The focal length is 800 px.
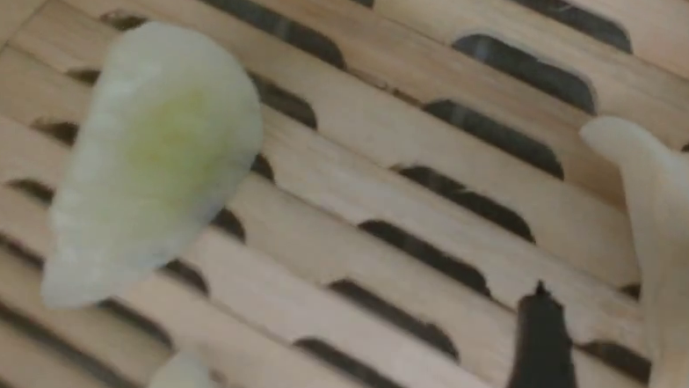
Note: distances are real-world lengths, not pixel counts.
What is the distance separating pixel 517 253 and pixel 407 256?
0.022m

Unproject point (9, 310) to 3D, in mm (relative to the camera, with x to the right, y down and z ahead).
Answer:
(-71, 25, 178)

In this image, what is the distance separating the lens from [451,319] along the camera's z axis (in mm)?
158

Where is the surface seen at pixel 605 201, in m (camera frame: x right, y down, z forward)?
(0.051, 0.001, 0.152)

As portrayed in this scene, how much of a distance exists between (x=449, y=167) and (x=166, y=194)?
5.6 cm

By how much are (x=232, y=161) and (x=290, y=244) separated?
0.068ft

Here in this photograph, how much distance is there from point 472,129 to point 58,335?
0.097 metres

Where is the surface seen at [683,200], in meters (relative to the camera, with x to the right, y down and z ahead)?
(0.059, 0.001, 0.135)

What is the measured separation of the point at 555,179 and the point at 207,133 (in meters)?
0.069

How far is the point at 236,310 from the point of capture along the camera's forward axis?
16.7cm

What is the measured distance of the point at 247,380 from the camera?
0.166 m

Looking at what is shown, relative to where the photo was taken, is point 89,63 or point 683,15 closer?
point 683,15

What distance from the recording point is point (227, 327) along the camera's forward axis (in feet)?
0.550

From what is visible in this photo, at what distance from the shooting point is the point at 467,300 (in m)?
0.158

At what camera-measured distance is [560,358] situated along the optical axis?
9.6cm

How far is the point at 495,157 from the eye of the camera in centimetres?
15.7

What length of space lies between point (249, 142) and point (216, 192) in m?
0.012

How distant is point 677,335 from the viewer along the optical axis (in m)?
0.139

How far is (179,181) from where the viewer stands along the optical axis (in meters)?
0.159
